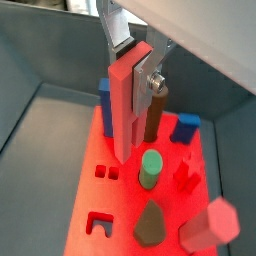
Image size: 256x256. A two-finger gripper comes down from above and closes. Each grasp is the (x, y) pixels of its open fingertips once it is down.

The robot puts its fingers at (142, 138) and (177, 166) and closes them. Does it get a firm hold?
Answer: No

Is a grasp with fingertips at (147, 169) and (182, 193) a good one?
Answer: No

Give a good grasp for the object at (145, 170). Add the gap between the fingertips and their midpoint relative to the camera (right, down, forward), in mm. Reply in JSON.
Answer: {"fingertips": [[134, 164], [164, 180]], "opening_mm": 55, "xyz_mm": [42, 57, 270]}

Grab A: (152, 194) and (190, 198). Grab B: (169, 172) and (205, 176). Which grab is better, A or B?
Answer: B

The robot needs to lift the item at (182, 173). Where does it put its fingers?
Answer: [[173, 160], [202, 192]]

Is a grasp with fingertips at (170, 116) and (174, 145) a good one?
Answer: No

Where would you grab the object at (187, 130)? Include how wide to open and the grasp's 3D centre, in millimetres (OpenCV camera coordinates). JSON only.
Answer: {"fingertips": [[169, 125], [198, 136]], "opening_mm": 56, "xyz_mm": [116, 5, 307]}

